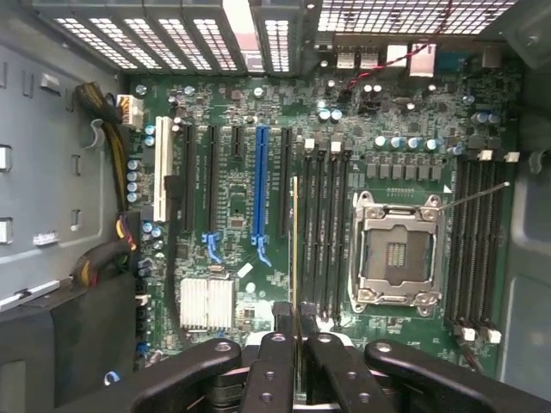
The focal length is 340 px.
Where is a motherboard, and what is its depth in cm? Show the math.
Location: (322, 176)
Edges: (128, 192), (509, 216)
Span in pixels = √((509 − 128)² + (216 − 192)²) = 382 px
Real span ≈ 31.8 cm
Depth = focal length × real span / span in pixels = 340 × 31.8 / 382 = 28.3 cm
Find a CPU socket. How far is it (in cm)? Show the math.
Location: (397, 240)
Edges: (393, 305), (398, 205)
Span in pixels = √((398 − 393)² + (305 − 205)²) = 100 px
Real span ≈ 8.3 cm
Depth = focal length × real span / span in pixels = 340 × 8.3 / 100 = 28.2 cm
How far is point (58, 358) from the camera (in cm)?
18.8
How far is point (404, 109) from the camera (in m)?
0.276
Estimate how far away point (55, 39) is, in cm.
20.8
